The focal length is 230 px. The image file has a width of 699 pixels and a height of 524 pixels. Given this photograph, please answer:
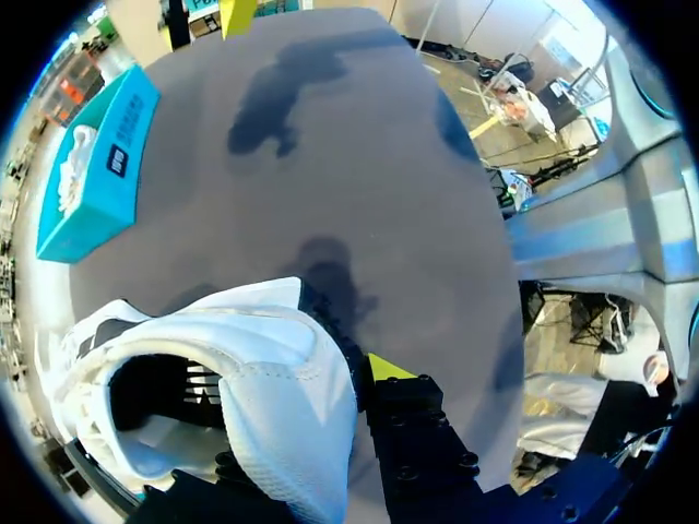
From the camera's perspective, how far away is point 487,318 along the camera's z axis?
320 millimetres

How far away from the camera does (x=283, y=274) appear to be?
298 mm

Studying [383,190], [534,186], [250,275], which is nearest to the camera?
[250,275]

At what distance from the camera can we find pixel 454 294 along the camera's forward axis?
31.8 centimetres

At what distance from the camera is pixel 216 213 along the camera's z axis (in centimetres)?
29.5

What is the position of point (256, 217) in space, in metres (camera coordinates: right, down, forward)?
(-0.128, -0.069, 0.300)

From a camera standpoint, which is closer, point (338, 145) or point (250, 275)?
point (250, 275)

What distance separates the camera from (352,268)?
12.09 inches

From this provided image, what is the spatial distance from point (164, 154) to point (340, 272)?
401mm

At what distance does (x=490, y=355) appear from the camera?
316mm

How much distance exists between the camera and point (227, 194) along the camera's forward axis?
0.981ft

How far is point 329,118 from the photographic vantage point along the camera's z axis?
324 mm

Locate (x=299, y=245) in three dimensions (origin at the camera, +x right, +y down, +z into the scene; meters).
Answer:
(-0.064, -0.030, 0.303)

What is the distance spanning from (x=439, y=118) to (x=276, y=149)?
0.989 ft

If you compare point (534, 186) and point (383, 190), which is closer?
point (383, 190)

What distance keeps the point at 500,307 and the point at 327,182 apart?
1.127 feet

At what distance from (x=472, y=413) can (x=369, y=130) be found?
1.693 ft

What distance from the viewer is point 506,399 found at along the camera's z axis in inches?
12.29

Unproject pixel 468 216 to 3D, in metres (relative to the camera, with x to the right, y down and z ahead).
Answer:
(0.194, -0.082, 0.331)

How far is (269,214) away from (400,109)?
11.63 inches

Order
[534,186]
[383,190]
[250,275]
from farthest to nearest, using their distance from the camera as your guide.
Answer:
[534,186] > [383,190] > [250,275]

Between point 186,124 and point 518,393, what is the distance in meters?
0.841
